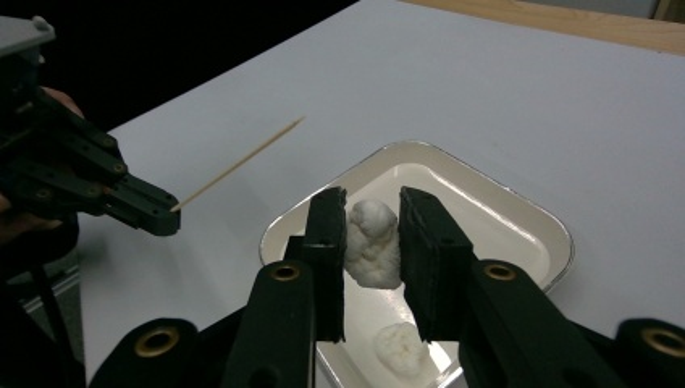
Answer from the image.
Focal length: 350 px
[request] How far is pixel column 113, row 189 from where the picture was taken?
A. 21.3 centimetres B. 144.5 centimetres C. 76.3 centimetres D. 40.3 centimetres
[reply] A. 21.3 centimetres
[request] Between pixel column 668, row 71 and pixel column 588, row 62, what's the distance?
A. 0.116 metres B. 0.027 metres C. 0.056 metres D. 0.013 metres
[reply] C. 0.056 metres
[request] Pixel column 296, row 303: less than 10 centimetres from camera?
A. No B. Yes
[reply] B. Yes
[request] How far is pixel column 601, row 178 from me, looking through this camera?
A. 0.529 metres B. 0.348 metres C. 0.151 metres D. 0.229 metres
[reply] D. 0.229 metres
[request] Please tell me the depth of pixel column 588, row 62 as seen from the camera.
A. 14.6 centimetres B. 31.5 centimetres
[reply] B. 31.5 centimetres
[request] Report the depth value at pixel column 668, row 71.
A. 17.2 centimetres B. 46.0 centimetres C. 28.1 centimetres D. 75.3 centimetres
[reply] C. 28.1 centimetres
